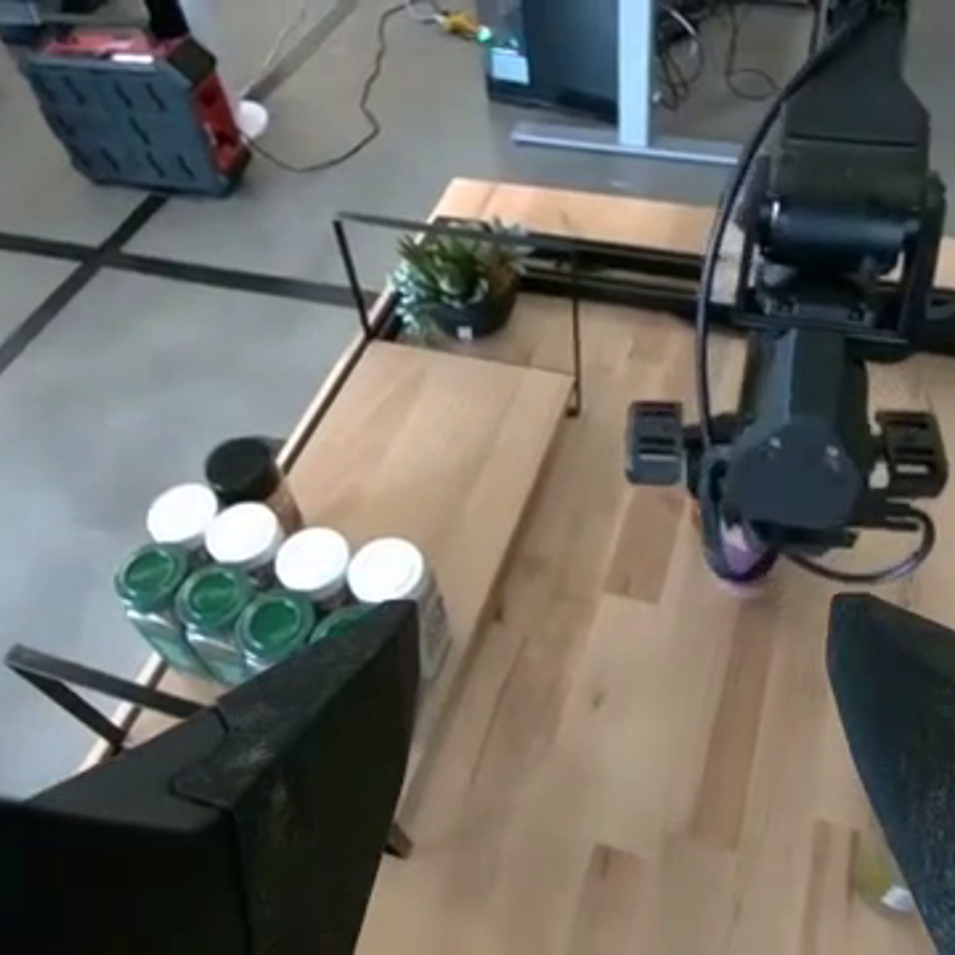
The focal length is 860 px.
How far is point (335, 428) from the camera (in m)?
0.73
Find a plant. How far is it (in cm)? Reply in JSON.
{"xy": [457, 269], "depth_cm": 78.4}
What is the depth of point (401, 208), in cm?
239.3
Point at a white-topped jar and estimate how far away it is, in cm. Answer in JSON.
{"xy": [245, 531], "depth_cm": 53.0}
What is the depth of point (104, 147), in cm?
247.7
